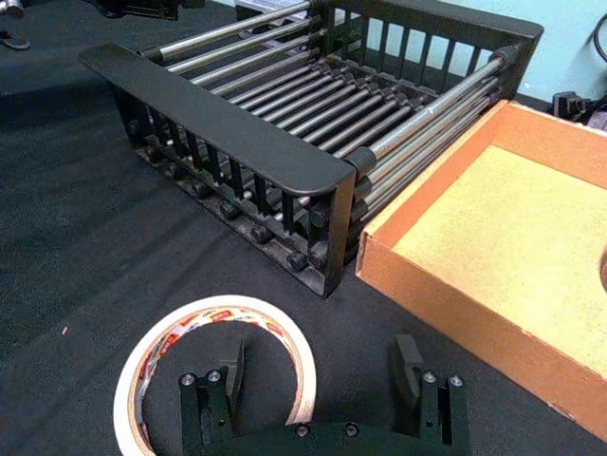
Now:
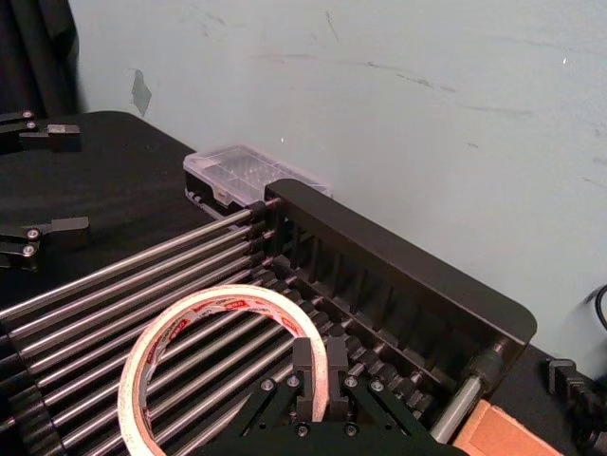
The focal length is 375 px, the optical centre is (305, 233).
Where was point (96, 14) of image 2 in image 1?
out of view
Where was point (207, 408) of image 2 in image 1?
[301, 130]
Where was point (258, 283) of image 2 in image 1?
[316, 74]
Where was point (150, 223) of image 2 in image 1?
hidden
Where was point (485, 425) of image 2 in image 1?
[503, 120]
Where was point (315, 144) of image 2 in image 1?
out of view
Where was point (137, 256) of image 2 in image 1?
[235, 26]
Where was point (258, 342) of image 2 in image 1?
[328, 100]
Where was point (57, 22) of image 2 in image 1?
out of view
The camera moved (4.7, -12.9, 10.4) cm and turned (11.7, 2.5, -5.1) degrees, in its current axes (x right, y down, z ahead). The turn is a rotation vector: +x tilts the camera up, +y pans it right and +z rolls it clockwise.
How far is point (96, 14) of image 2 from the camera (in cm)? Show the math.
In image 1: out of view, so can't triangulate
Depth by eye ≈ 65.2 cm
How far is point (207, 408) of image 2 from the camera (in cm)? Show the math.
In image 1: (301, 130)
Lens distortion: small
Corrected for the turn = (301, 130) rotated by (-11.7, -2.5, 5.1) degrees = (291, 208)
Parallax in y = 208 − 408 = -200 px
Pixels from centre = 208 − 233 = -25 px
Depth = (focal length × move down − pixels from centre × move ahead) / parallax = (375 × (-12.9) − (-25) × 10.4) / (-200) = (-4837.5 − (-260)) / (-200) = -4577.5 / (-200) = 22.9 cm
